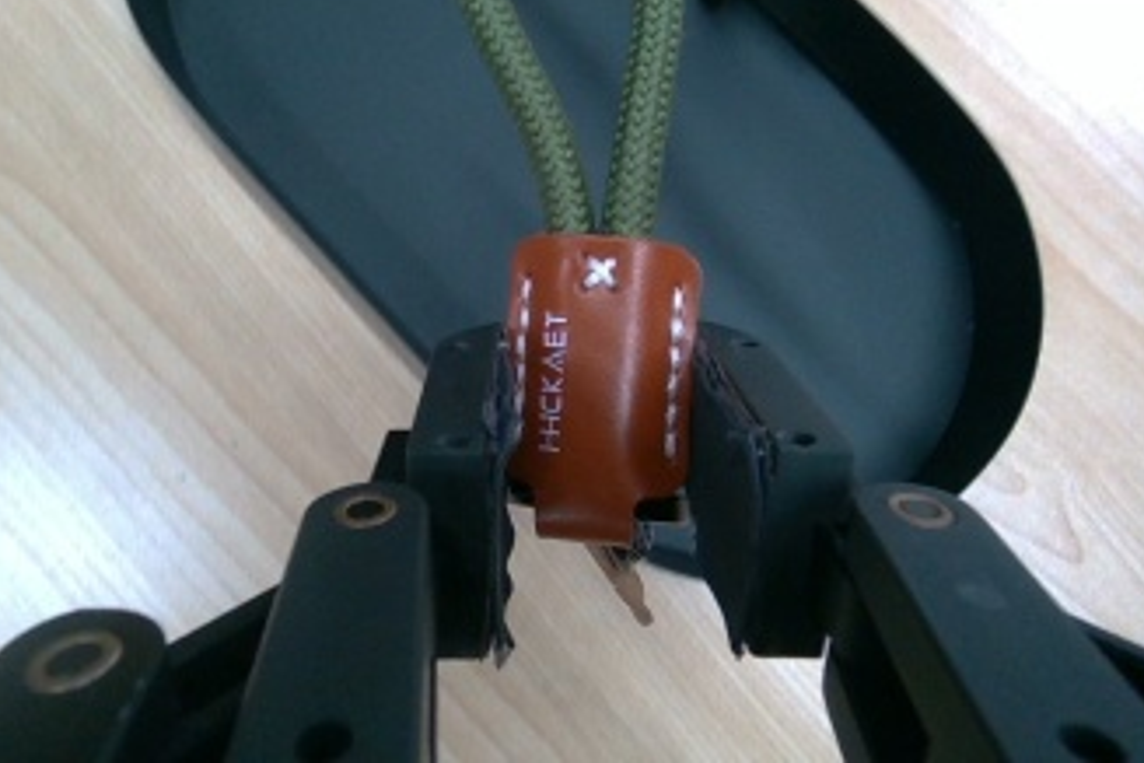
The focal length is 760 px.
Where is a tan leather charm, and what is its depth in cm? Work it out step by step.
Location: (606, 292)
Edges: (587, 539), (608, 239)
Size in pixels = sqrt((608 - 587)**2 + (539 - 239)**2) = 301 px
Actual size ~ 3.7 cm
Distance from the camera = focal length * actual size / size in pixels = 760 * 3.7 / 301 = 9.3 cm
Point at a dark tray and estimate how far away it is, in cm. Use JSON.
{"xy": [844, 204], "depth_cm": 23.0}
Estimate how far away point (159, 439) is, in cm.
22.8
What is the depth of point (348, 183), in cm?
23.4
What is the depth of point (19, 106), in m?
0.24
